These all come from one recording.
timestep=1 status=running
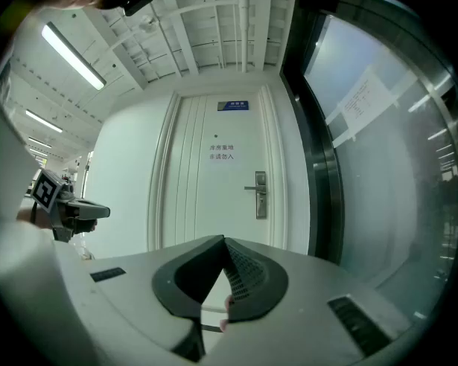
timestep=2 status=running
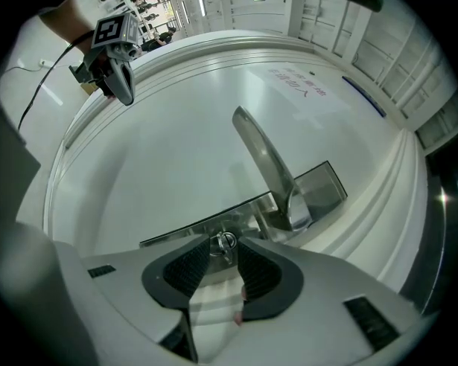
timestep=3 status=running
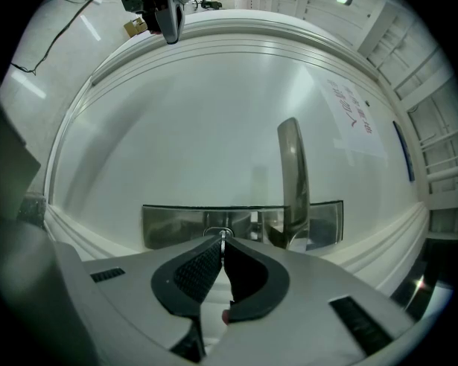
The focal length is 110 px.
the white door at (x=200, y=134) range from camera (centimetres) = 18
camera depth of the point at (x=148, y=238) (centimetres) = 15
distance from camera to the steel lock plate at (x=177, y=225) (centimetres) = 15
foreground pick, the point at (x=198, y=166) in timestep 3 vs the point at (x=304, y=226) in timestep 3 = point at (x=304, y=226) in timestep 3
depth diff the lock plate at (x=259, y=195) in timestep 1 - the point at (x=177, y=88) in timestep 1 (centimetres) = -21
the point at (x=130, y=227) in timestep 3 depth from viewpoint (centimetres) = 15
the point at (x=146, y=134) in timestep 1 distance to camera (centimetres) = 90
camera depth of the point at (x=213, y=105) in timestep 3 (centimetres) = 18
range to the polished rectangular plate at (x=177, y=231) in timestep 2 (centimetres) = 14
